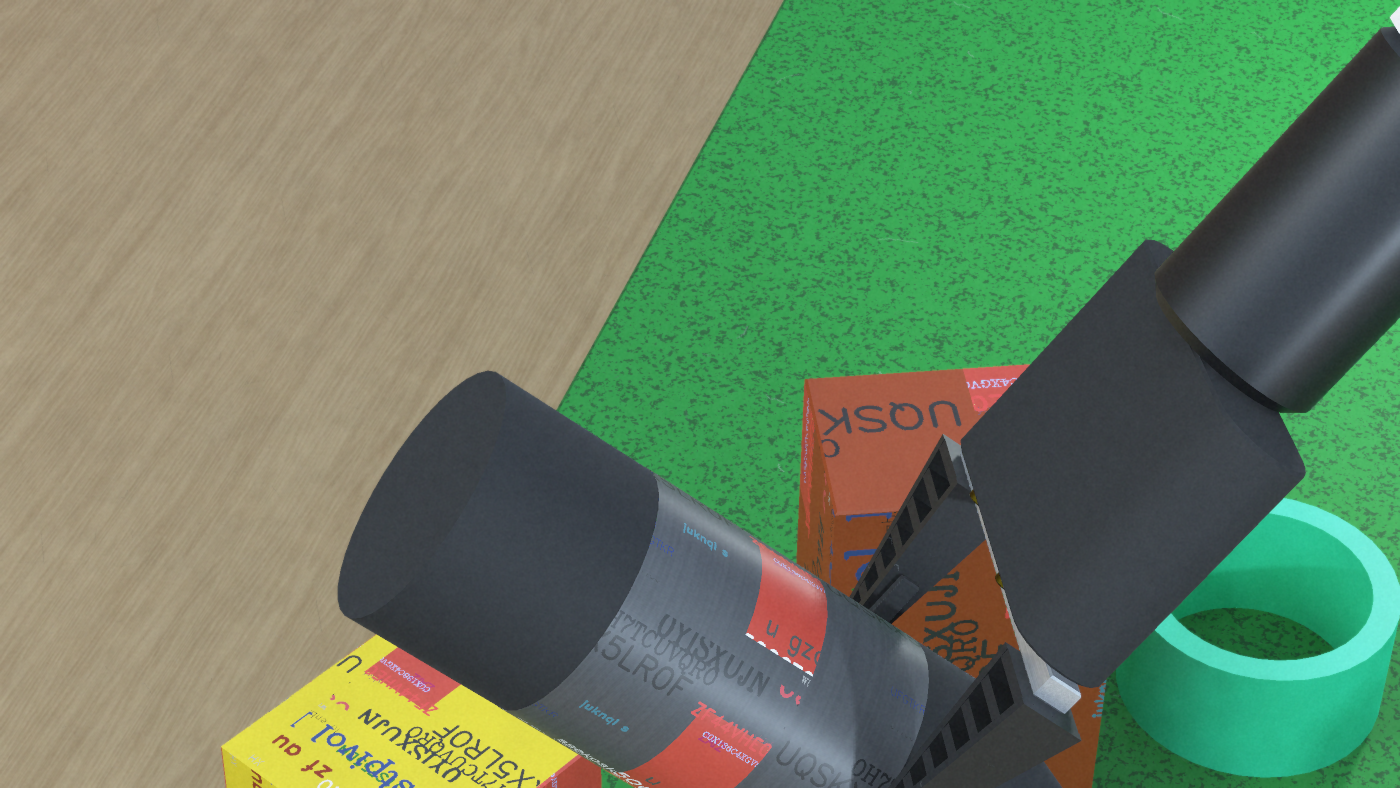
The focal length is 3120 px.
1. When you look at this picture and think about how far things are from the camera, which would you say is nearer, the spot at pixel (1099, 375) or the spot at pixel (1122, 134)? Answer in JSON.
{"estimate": "spot at pixel (1099, 375)"}
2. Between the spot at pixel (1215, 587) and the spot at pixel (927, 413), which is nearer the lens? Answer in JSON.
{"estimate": "spot at pixel (927, 413)"}
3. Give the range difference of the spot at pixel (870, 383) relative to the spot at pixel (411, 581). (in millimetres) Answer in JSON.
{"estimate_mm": 366}
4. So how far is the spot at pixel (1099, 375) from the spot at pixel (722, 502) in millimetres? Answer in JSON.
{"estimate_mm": 543}
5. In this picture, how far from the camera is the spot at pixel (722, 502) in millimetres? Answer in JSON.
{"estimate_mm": 1201}
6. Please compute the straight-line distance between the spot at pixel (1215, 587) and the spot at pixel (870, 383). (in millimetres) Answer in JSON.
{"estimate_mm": 220}
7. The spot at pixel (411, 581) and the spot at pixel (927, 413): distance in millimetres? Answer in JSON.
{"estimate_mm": 379}
